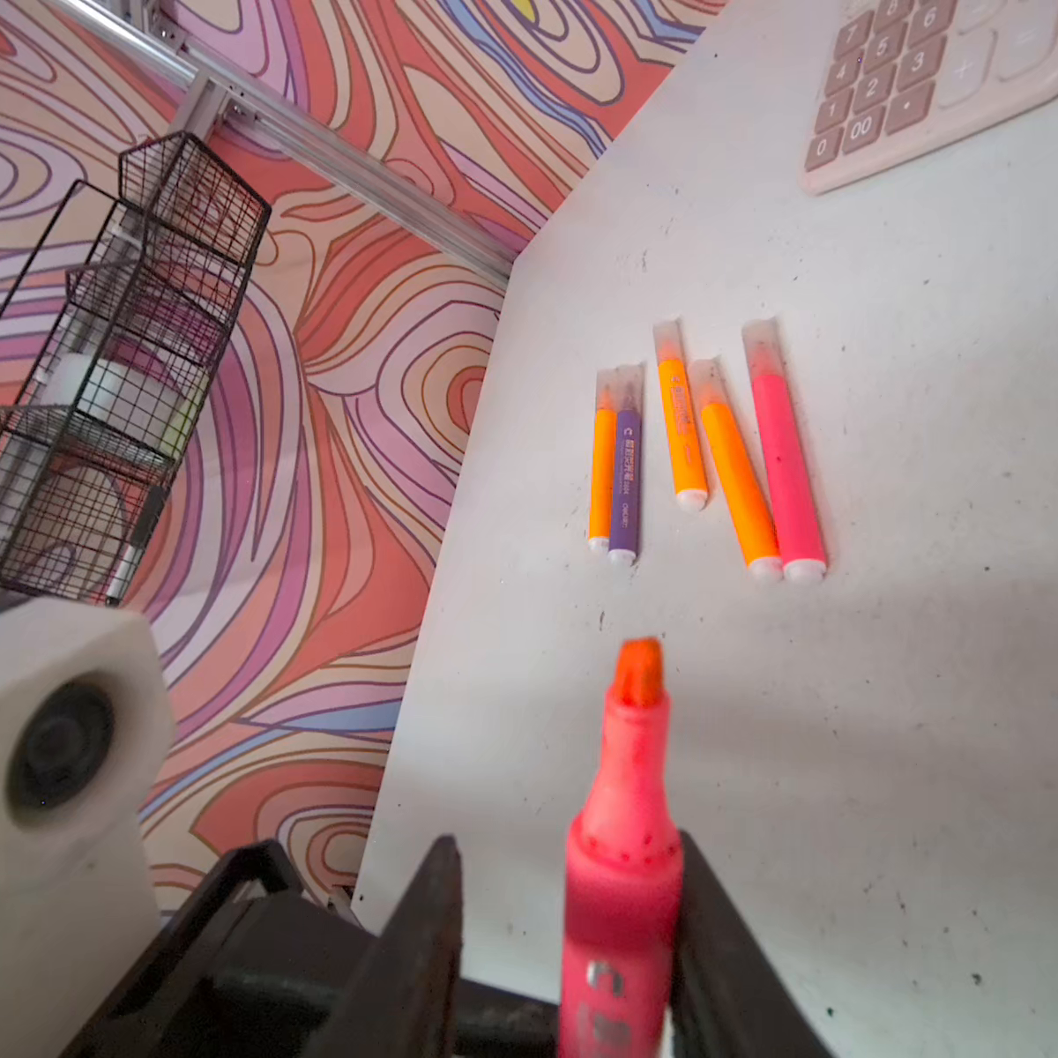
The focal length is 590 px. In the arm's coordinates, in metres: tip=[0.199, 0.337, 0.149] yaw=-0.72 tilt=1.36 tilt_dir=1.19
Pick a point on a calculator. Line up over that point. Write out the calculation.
Calculator: at (934, 68)
Going straight down, the gripper lands at: (994, 935)
Error right in the image ≈ 0.116 m, ignoring height (the point only appears left of the landing spot because of the viewpoint)
Error up in the image ≈ 0.261 m
Image right, in the arm's axes = (cos(yaw), sin(yaw)) = (cos(-0.72), sin(-0.72)) = (0.752, -0.659)
Image up, in the arm's axes = (-sin(yaw), cos(yaw)) = (0.659, 0.752)
Move = error right * image right + error up * image up = 0.116 * (0.752, -0.659) + 0.261 * (0.659, 0.752) = (0.259, 0.120) m
New position = tip + move = (0.199, 0.337) + (0.259, 0.120) = (0.458, 0.457) m
Distance to move = sqrt(0.259^2 + 0.120^2) = 0.285 m
Lined up already (within 0.02 m)? 0.285 >= 0.02, so no
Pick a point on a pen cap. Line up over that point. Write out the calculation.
Pen cap: at (763, 354)
Going straight down, the gripper lands at: (994, 935)
Error right in the image ≈ 0.007 m, ignoring height (the point only appears left of the landing spot because of the viewpoint)
Error up in the image ≈ 0.219 m
Image right, in the arm's axes = (cos(yaw), sin(yaw)) = (cos(-0.72), sin(-0.72)) = (0.752, -0.659)
Image up, in the arm's axes = (-sin(yaw), cos(yaw)) = (0.659, 0.752)
Move = error right * image right + error up * image up = 0.007 * (0.752, -0.659) + 0.219 * (0.659, 0.752) = (0.150, 0.160) m
New position = tip + move = (0.199, 0.337) + (0.150, 0.160) = (0.349, 0.497) m
Distance to move = sqrt(0.150^2 + 0.160^2) = 0.219 m
Lined up already (within 0.02 m)? 0.219 >= 0.02, so no
